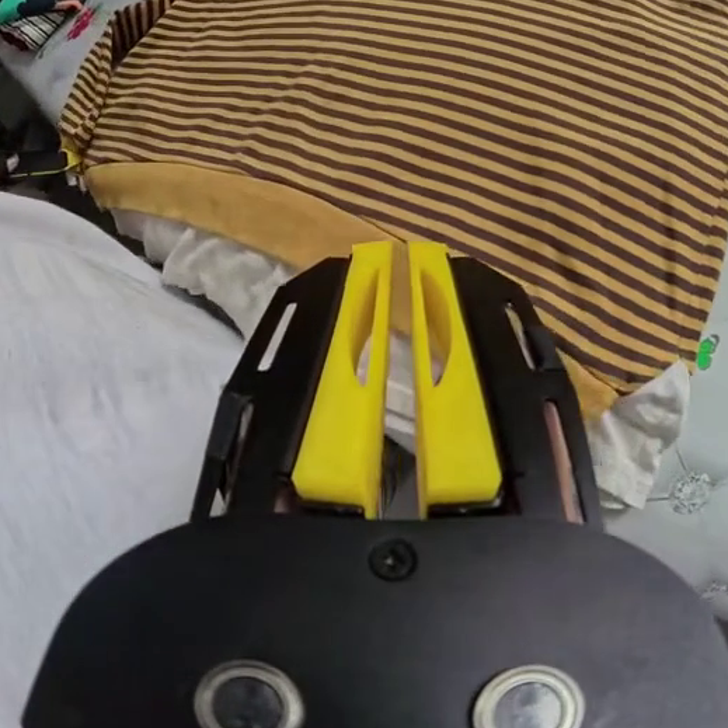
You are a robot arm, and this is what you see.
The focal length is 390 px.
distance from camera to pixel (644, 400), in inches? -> 8.5
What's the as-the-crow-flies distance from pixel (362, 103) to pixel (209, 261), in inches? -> 7.5
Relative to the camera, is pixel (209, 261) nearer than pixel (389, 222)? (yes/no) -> no
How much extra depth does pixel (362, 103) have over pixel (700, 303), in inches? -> 2.4
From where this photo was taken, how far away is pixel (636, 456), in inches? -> 9.0
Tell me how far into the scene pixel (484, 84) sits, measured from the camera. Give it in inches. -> 9.4
